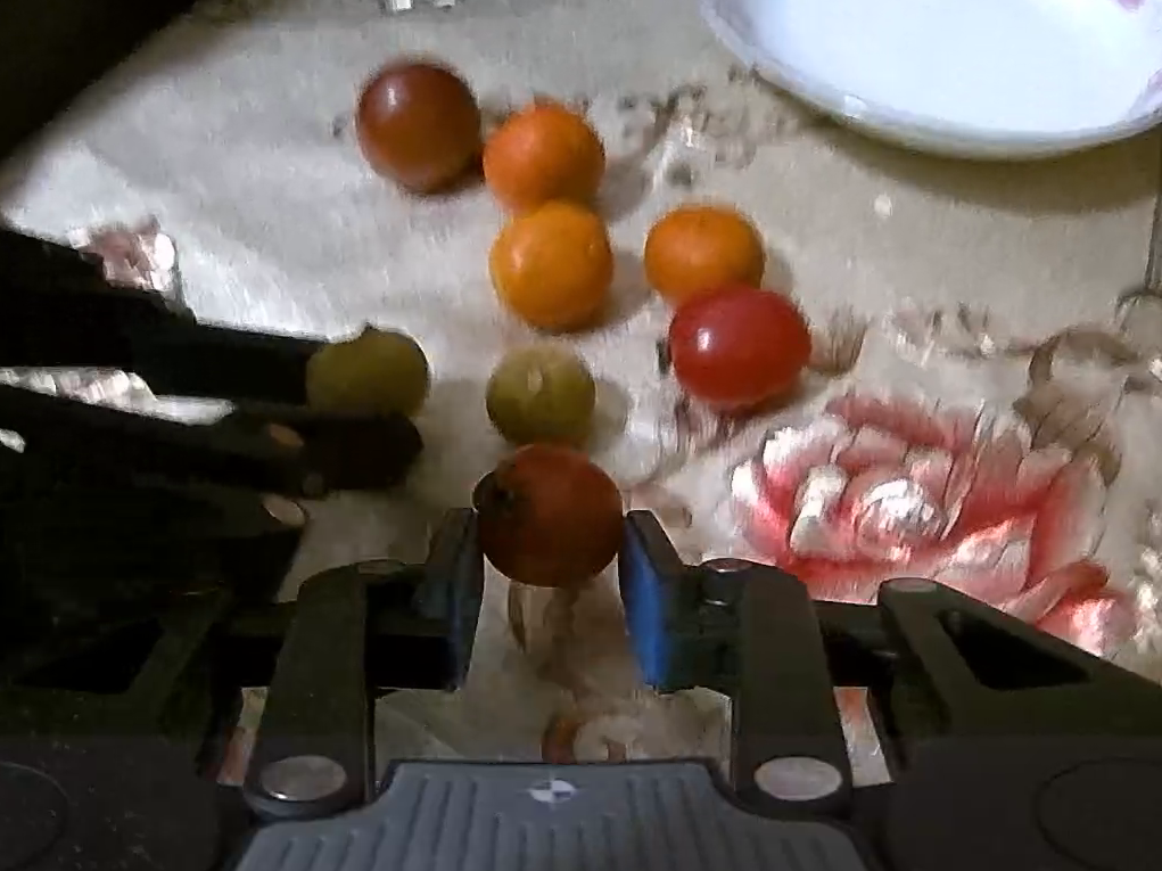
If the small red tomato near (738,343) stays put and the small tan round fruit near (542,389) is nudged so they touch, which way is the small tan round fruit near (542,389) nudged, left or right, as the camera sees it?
Right
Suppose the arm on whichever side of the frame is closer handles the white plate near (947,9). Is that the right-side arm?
Yes
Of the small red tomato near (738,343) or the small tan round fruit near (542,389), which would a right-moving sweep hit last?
The small red tomato
